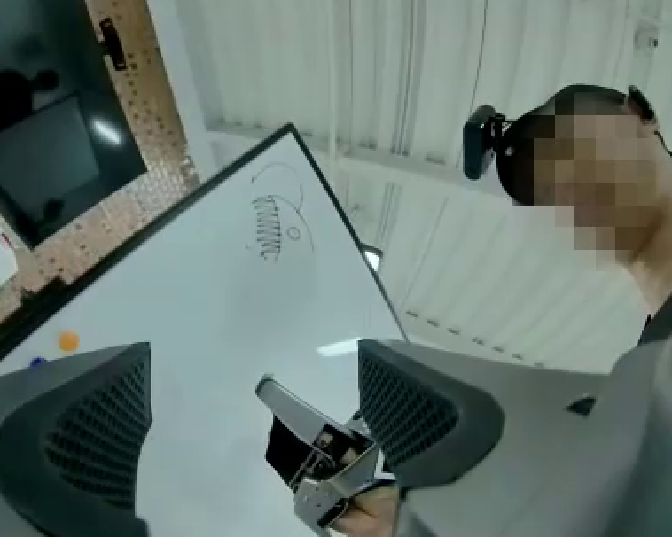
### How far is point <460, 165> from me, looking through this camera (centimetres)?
That's 166.4 centimetres.

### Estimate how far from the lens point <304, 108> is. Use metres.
The camera is 1.795 metres from point <304, 108>.

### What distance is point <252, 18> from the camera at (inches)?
The camera is 52.2 inches from point <252, 18>.

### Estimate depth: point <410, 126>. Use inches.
That's 63.0 inches.

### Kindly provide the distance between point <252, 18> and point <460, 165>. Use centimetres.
Close to 179.4 centimetres.

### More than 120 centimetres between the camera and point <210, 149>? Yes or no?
Yes

